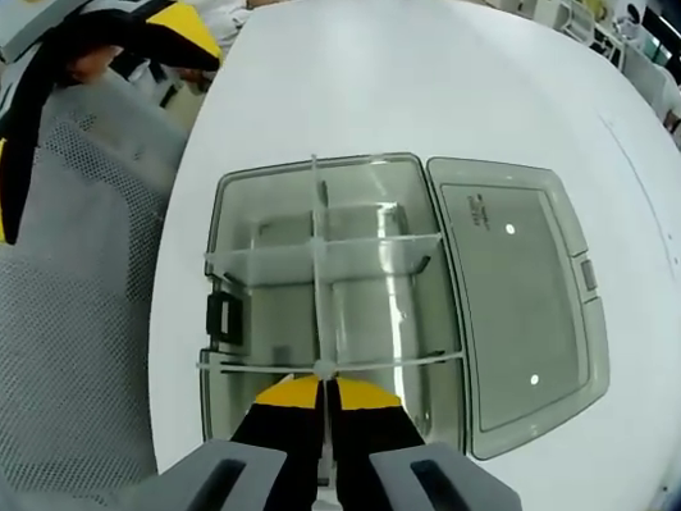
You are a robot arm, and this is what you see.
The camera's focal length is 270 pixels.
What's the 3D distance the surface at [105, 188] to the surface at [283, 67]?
247 mm
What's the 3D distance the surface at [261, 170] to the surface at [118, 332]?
197 mm
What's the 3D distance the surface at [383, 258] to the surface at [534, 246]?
99 mm
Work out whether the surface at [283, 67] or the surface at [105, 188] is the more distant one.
The surface at [283, 67]
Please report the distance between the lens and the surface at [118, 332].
176 mm
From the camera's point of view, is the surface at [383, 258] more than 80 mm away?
Yes
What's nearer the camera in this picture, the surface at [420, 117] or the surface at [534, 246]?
The surface at [534, 246]
